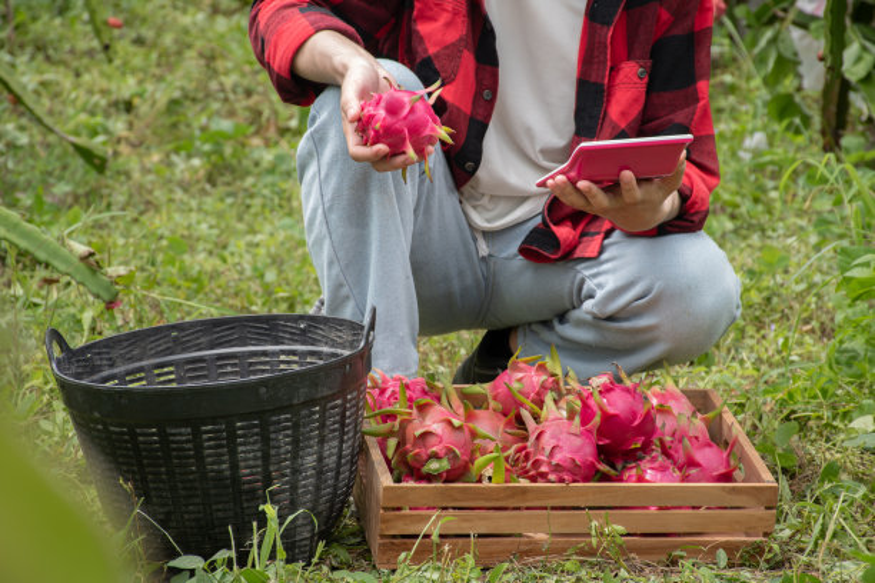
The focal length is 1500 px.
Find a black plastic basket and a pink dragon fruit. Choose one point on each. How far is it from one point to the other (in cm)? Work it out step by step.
Black plastic basket: pixel (220, 425), depth ~ 158.4 cm
Pink dragon fruit: pixel (556, 449), depth ~ 173.1 cm
Offset across the image ~ 36.8 cm
Depth offset = 173.1 - 158.4 = 14.7 cm
Total distance = sqrt(offset across the image**2 + depth offset**2) = sqrt(36.8**2 + 14.7**2) = 39.6 cm
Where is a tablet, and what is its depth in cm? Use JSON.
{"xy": [622, 159], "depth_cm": 179.0}
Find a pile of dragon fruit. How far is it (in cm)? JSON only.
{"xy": [544, 430], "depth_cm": 175.7}
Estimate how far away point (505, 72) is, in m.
2.02
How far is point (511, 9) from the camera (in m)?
2.01
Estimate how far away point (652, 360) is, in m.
2.08
